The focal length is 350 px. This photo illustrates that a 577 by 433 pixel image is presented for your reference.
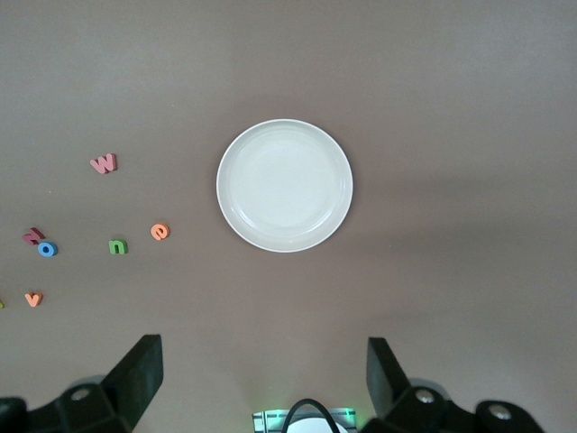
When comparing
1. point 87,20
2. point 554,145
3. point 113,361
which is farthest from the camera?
point 113,361

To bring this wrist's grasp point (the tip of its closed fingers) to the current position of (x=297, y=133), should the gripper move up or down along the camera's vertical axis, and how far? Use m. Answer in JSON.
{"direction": "up", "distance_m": 0.181}

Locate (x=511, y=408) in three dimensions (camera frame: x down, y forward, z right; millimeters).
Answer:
(53, 97, 62)

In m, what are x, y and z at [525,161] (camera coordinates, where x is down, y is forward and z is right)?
(-0.086, 0.520, 0.353)

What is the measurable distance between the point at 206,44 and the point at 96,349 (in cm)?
55.2

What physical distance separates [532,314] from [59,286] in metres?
0.813

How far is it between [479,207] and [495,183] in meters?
0.043

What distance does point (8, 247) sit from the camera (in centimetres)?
56.6

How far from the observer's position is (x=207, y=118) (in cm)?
50.6

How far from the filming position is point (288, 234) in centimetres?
54.9

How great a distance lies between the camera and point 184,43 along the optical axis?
476 millimetres

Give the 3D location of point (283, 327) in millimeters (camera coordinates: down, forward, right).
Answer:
(192, 610, -13)

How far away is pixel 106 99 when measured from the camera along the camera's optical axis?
49.9 centimetres

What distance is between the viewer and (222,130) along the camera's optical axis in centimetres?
51.0

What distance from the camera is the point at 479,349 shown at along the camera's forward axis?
0.618 metres

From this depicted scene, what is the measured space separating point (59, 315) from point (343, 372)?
0.514m

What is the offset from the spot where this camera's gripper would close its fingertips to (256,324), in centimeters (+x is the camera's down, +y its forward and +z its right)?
(12.6, 44.4, -4.9)

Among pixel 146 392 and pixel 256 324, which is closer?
pixel 146 392

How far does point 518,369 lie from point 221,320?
21.45 inches

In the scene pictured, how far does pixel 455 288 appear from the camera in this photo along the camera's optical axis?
22.95 inches

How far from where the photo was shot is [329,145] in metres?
0.498

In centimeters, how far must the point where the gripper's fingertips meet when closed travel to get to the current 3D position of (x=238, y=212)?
38.5

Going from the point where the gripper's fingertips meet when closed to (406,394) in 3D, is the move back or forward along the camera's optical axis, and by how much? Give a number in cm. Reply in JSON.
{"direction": "back", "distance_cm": 5.7}

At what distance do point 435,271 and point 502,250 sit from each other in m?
0.113

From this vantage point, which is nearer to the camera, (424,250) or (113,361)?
(424,250)

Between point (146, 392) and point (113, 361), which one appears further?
point (113, 361)

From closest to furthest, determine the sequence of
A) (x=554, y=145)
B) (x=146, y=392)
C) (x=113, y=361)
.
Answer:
(x=146, y=392), (x=554, y=145), (x=113, y=361)
